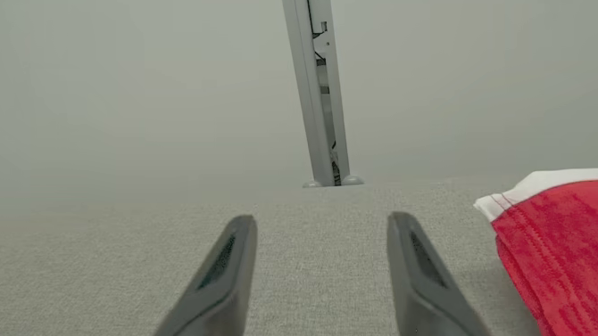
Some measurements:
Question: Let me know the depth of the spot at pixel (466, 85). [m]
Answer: The depth is 0.664m.

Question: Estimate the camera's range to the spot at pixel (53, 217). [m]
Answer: Somewhere near 0.518m.

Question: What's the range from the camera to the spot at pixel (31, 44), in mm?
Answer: Around 712mm.

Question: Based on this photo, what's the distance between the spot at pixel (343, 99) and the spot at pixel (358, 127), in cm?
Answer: They're about 5.4cm apart.

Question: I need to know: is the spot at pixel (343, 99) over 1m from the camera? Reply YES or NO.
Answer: NO

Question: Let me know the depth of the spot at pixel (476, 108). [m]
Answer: Close to 0.677m.

